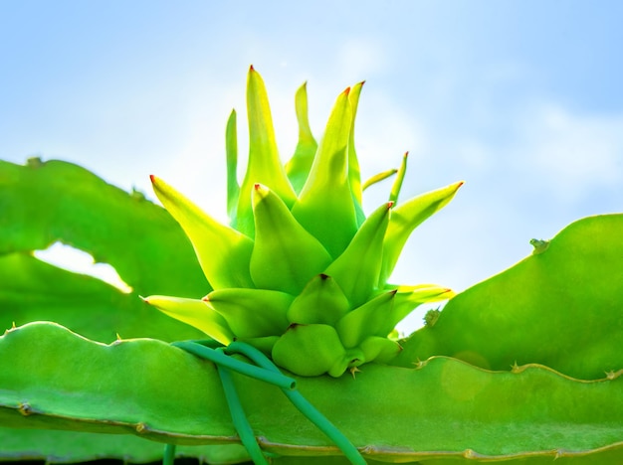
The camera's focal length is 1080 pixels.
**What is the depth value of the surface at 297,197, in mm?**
It's about 446mm away.

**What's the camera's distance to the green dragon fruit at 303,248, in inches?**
The green dragon fruit at 303,248 sits about 16.4in away.

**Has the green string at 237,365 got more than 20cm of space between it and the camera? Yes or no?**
yes

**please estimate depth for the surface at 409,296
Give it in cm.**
Depth: 44.7cm.

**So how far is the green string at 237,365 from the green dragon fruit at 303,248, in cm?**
I get 5.2cm.

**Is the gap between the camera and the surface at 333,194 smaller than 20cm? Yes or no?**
no

